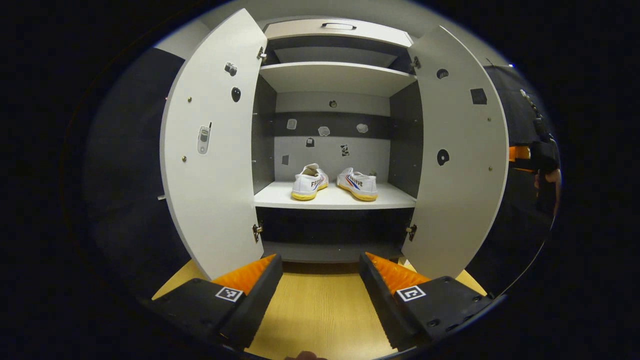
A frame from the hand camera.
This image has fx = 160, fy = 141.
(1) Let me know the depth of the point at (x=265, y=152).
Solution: ~54.1cm
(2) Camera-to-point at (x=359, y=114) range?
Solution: ~61.7cm
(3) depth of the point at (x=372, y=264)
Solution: ~11.4cm
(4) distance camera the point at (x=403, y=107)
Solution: ~46.5cm
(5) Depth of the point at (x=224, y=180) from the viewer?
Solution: ~26.7cm
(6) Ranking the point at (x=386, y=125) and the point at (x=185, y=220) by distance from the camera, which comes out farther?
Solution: the point at (x=386, y=125)
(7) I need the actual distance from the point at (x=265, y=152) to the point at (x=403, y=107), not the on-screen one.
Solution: ~53.9cm
